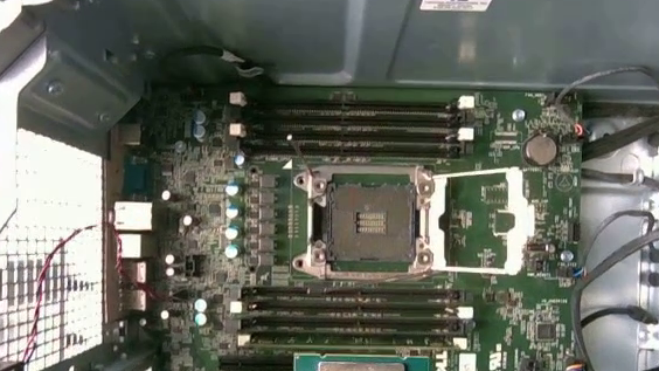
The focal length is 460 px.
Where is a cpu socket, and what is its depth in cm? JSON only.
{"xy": [368, 222], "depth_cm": 31.3}
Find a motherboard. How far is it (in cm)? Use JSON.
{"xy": [514, 363], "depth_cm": 31.8}
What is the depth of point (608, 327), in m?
0.333
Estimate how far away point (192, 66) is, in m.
0.283
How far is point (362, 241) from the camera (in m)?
0.313
